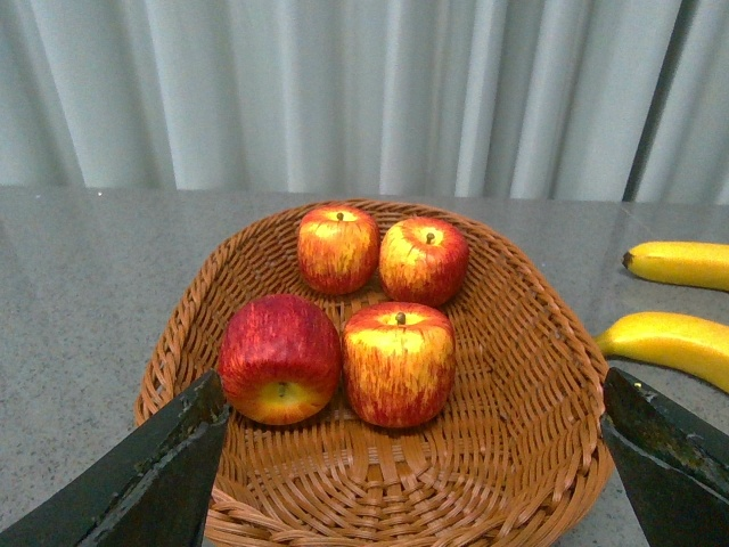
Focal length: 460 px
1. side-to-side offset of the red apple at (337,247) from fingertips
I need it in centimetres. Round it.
left: 3 cm
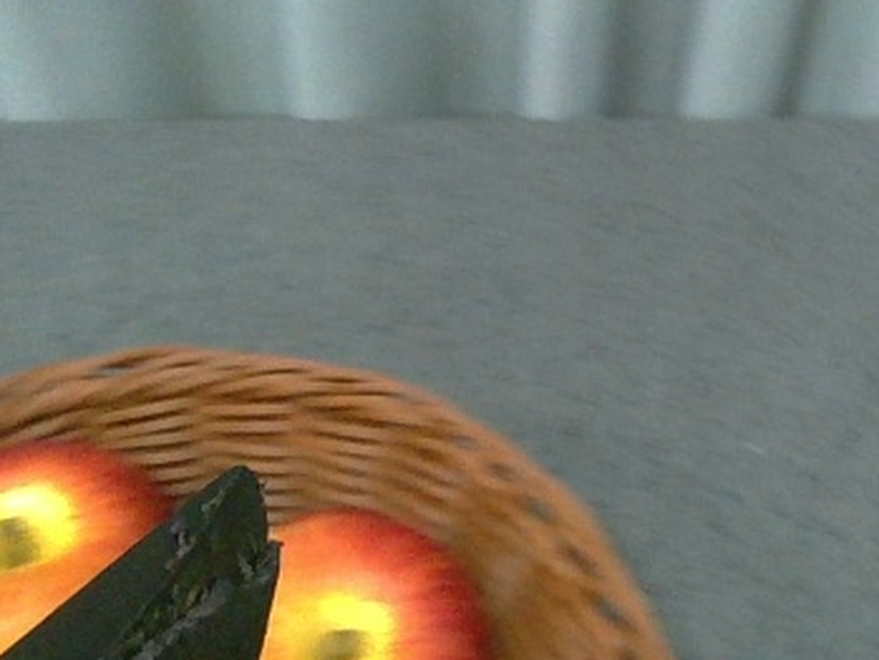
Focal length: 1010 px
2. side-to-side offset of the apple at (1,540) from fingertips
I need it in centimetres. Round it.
left: 14 cm
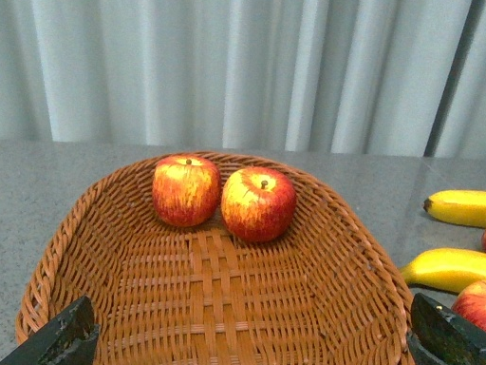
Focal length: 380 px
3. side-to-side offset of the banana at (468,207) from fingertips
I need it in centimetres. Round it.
right: 29 cm
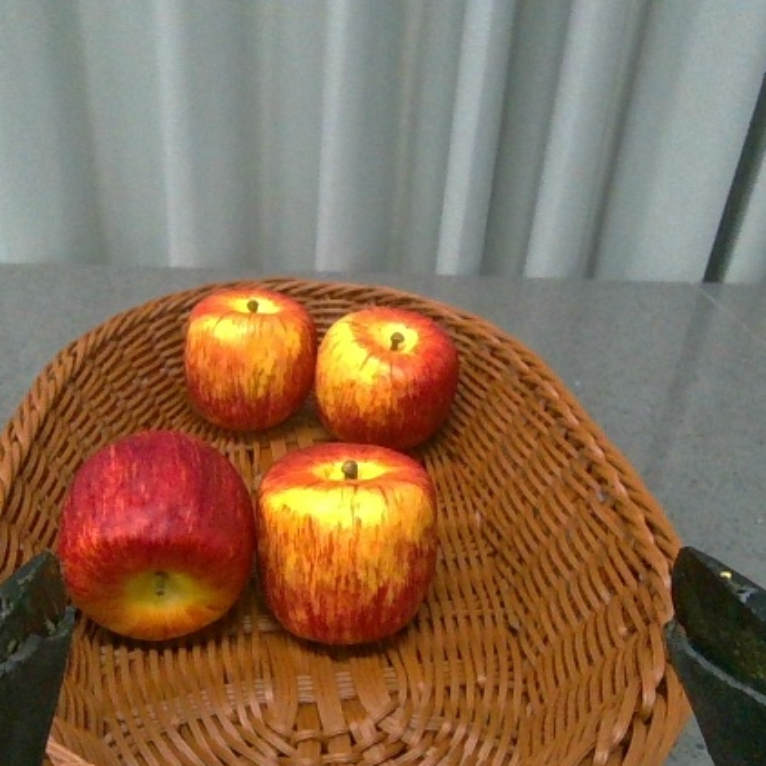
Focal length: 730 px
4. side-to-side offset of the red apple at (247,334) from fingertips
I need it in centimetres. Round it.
left: 3 cm
